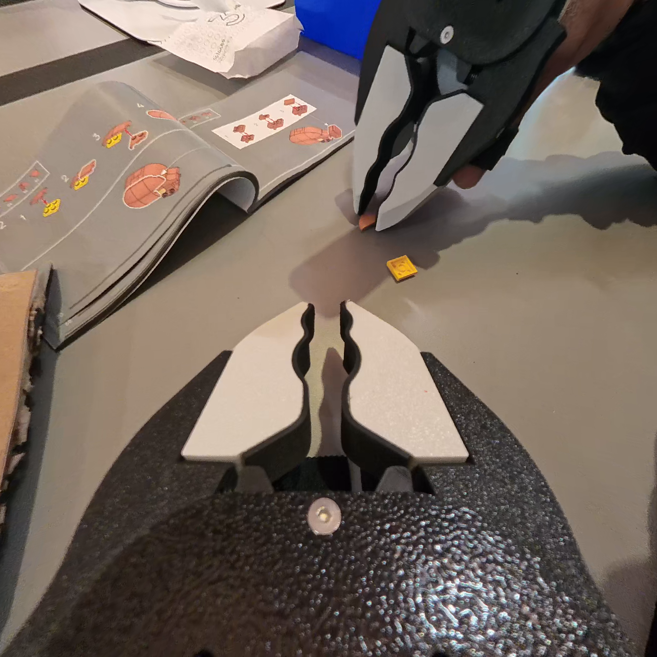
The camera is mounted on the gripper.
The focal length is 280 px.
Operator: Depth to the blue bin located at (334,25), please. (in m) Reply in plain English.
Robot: The blue bin located at (334,25) sits 0.316 m from the camera.
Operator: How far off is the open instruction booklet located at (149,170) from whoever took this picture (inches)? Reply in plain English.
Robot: The open instruction booklet located at (149,170) appears at a camera distance of 7.0 in.
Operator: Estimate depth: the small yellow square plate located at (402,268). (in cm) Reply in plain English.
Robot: The camera sees the small yellow square plate located at (402,268) at a depth of 19.9 cm.
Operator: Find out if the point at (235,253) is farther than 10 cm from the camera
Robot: Yes
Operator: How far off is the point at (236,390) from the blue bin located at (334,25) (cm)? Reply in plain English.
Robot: A string stretched from the blue bin located at (334,25) to the point at (236,390) would measure 43.7 cm.
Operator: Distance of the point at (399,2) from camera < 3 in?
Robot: No
